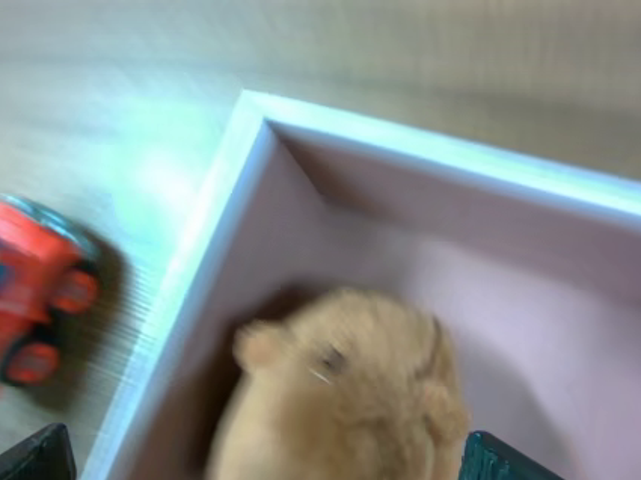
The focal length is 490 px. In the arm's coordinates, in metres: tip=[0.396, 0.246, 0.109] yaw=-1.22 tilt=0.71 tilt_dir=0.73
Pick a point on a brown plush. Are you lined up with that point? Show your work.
Brown plush: at (343, 432)
Where the gripper would land if lowered straight down: (319, 431)
Error right in the image ≈ 0.006 m
Error up in the image ≈ 0.000 m
Image right, in the arm's axes = (cos(yaw), sin(yaw)) = (cos(-1.22), sin(-1.22)) = (0.344, -0.939)
Image up, in the arm's axes = (-sin(yaw), cos(yaw)) = (0.939, 0.344)
Move = error right × image right + error up × image up = 0.006 × (0.344, -0.939) + 0.000 × (0.939, 0.344) = (0.002, -0.006) m
New position = tip + move = (0.396, 0.246) + (0.002, -0.006) = (0.398, 0.240) m
Distance to move = √(0.002² + (-0.006)²) = 0.006 m
Lined up (within 0.02 m)? 0.006 < 0.02, so yes
